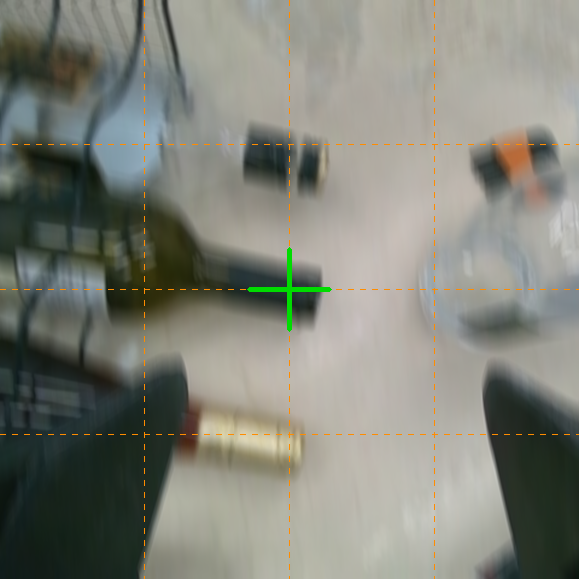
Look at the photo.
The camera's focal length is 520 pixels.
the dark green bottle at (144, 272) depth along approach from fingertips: 11.9 cm
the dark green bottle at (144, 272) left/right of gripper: left
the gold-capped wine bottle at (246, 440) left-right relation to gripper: left
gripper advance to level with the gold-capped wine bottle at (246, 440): 5.8 cm
